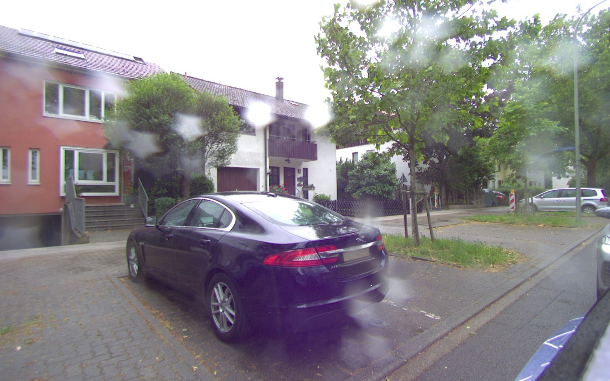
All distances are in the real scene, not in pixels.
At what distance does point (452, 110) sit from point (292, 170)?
12146mm

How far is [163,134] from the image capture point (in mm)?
10417

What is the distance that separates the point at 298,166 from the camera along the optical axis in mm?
20514

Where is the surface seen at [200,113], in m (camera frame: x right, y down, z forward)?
(-3.75, -2.64, 11.82)

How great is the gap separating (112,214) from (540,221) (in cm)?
1756

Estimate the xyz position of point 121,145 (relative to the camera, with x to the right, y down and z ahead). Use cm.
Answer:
(-602, -133, 1061)

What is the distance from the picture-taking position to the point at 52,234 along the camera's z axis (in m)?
13.6

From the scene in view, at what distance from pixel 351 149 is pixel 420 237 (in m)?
26.7

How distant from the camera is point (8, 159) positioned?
41.1 feet

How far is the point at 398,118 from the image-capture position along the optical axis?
9.05 metres

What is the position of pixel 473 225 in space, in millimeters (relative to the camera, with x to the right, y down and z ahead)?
(7281, 1589, 13323)

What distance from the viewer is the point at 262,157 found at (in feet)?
56.6

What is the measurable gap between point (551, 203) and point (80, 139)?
26935mm

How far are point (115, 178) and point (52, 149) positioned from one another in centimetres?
257

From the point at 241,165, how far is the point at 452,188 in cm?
1726

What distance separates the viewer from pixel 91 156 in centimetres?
1422

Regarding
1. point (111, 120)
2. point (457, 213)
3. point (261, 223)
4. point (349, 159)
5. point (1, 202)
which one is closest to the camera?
point (261, 223)

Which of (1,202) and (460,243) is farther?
(1,202)

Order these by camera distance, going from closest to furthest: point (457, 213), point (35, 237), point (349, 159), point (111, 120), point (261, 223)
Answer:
point (261, 223), point (111, 120), point (35, 237), point (457, 213), point (349, 159)

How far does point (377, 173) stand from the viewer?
19241mm

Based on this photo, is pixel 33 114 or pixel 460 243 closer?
pixel 460 243

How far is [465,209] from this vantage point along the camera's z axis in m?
22.9
